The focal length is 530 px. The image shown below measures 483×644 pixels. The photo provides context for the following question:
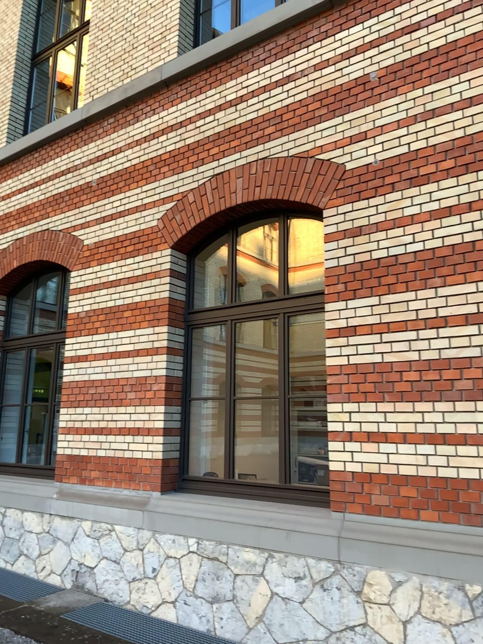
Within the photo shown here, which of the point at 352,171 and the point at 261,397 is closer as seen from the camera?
the point at 352,171

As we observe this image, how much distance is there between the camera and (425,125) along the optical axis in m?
3.96

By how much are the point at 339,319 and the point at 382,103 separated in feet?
5.73

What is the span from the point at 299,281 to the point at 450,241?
1.39m

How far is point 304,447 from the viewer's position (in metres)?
4.43

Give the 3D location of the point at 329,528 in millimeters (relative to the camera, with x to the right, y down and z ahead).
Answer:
(627, 1501, 3762)

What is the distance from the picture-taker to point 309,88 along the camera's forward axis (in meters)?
4.69

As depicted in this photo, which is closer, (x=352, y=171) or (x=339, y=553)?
(x=339, y=553)

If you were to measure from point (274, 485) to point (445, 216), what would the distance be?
2601mm

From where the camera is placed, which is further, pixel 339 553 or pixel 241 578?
pixel 241 578

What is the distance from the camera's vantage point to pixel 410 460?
362cm

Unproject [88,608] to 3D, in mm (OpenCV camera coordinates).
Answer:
(-1271, 2449, 4457)

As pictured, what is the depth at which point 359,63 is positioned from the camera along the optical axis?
174 inches

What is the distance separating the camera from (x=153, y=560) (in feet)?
15.0

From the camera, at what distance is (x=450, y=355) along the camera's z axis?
358 centimetres

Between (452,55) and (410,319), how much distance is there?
1.97 meters

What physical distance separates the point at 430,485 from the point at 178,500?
2167 mm

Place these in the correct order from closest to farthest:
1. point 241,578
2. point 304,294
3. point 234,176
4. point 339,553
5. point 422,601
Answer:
point 422,601 → point 339,553 → point 241,578 → point 304,294 → point 234,176

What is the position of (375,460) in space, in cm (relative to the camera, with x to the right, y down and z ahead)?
(94, 102, 376)

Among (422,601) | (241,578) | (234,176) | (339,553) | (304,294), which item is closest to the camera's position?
(422,601)

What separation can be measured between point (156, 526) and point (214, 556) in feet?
2.11

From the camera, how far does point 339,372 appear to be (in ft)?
13.2

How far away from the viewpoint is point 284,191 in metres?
4.64
